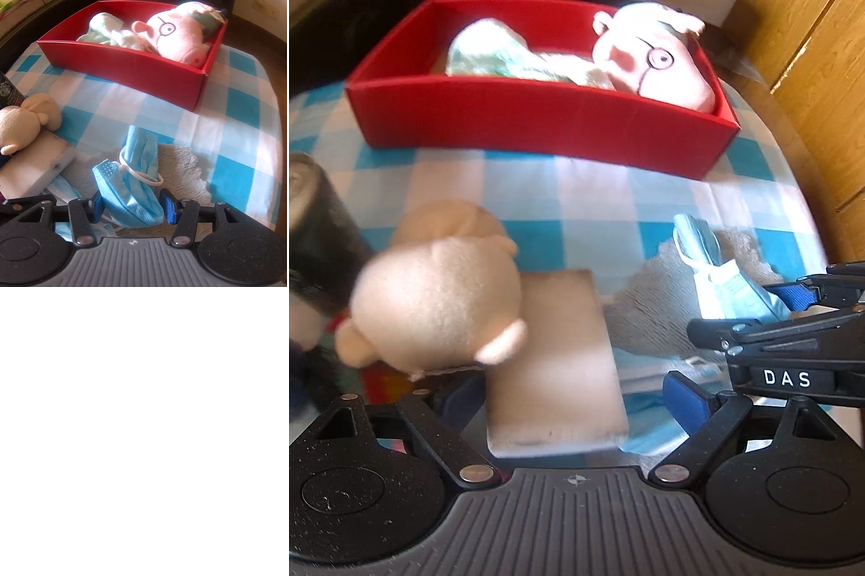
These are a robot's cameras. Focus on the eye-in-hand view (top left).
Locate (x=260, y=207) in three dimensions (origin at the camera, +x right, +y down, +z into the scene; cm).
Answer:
(14.0, 7.2, 14.8)

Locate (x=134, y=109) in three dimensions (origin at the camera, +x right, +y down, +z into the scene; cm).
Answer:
(-1.1, -4.3, 20.5)

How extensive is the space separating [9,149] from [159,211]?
0.528 ft

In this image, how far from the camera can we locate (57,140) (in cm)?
16.3

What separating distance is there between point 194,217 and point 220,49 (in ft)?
0.997

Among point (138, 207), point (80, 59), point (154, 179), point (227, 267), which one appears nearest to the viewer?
point (227, 267)

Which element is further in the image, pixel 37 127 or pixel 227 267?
pixel 37 127

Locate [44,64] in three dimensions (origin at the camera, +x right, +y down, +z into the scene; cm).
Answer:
(-20.0, -16.6, 26.6)

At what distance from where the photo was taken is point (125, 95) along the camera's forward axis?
0.215 meters

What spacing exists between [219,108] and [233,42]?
0.828 meters

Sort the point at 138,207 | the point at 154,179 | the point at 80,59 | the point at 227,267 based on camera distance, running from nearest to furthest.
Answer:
the point at 227,267 < the point at 138,207 < the point at 154,179 < the point at 80,59

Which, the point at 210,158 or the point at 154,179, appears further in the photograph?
the point at 210,158

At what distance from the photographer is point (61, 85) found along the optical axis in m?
0.235

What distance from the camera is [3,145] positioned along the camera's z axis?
13.3 centimetres

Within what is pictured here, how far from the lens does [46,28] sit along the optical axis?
371 mm

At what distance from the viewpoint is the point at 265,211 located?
14.5 cm

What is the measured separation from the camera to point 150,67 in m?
0.167

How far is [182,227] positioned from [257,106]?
0.221 m

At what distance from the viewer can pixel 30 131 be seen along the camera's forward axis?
0.497 ft

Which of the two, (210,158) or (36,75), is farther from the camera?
(36,75)

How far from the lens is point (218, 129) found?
0.187 m

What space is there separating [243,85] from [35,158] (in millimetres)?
302

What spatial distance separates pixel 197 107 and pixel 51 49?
0.802 ft
